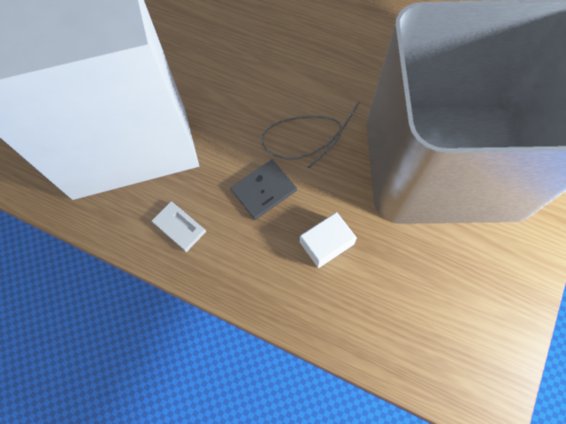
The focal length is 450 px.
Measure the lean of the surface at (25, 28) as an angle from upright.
around 90°

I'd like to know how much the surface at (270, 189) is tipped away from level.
around 0°

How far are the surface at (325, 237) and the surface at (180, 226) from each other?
around 20 centimetres

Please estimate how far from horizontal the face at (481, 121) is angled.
around 0°

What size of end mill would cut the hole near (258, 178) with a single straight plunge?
around 1 centimetre

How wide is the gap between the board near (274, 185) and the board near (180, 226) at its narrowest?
around 6 centimetres

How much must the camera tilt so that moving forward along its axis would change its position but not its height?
around 68°

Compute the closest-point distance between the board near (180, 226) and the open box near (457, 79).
around 24 centimetres

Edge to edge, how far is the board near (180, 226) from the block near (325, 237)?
around 13 centimetres

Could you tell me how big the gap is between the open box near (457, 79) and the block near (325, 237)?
around 6 centimetres

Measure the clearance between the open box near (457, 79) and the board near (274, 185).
around 11 centimetres

